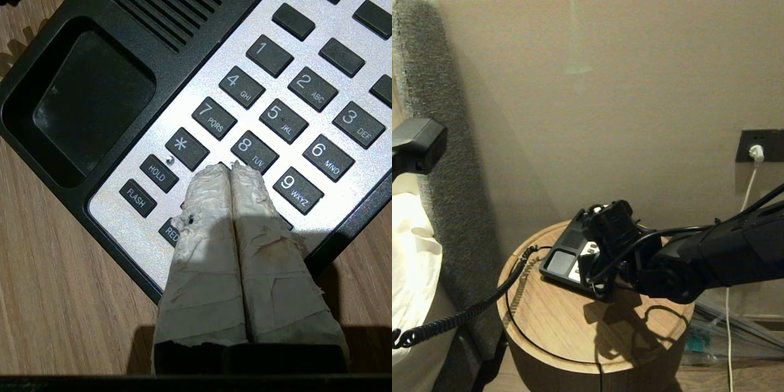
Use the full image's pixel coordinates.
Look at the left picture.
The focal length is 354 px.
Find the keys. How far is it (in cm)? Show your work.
Location: (283, 119)
Edges: (267, 107), (299, 134)
Apparent size = sqrt((299 - 267)^2 + (134 - 107)^2) = 42 px
True size ≈ 1.5 cm
Distance from the camera = focal length * true size / apparent size = 354 * 1.5 / 42 = 12.6 cm
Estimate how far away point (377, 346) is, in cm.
14.8
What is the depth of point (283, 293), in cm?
7.3
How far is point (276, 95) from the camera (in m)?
0.125
